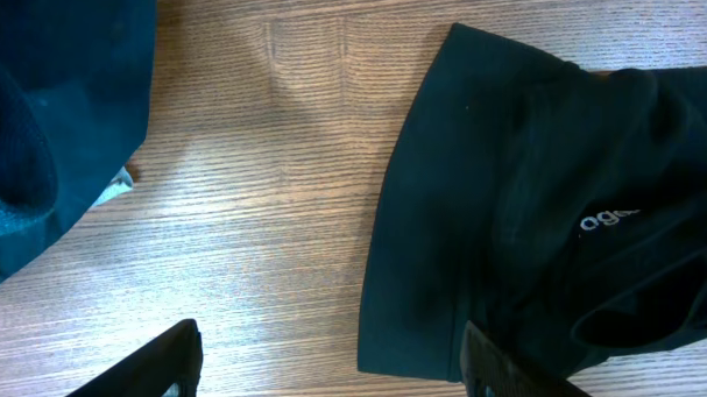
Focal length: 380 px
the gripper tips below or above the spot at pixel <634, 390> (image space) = above
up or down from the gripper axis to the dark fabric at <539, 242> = down
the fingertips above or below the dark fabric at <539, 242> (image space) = below
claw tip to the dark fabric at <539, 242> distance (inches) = 6.4
